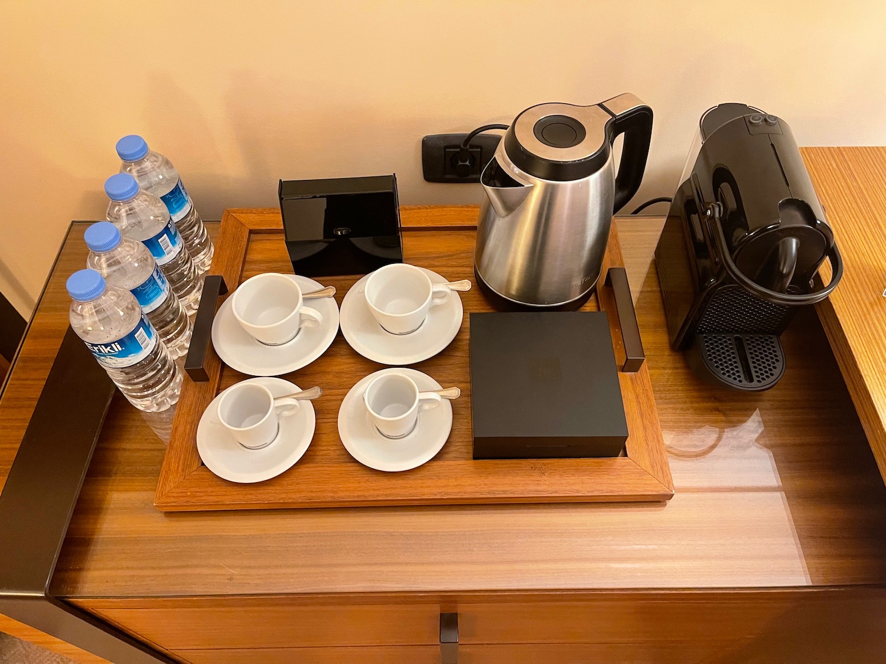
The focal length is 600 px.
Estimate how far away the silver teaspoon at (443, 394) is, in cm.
70.2
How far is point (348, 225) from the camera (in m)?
0.795
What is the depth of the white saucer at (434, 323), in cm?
77.3
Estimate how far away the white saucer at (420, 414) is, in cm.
69.7
